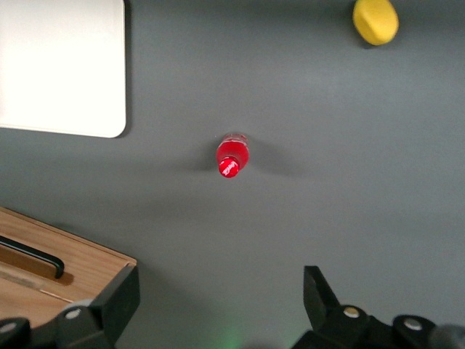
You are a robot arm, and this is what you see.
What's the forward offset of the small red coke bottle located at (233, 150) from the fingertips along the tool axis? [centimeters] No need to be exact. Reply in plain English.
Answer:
Only counting the approach direction, the small red coke bottle located at (233, 150) is forward of the fingertip plane by 27 cm.
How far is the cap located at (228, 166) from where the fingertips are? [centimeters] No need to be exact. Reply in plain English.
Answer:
Right now, the cap located at (228, 166) is 23 cm from the gripper tips.
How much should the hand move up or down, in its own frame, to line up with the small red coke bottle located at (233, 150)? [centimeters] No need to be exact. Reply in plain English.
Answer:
For the arm to point straight at the small red coke bottle located at (233, 150), its up/down shift in the tool frame is 6 cm up.
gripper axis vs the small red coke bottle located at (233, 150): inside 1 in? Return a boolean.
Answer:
False
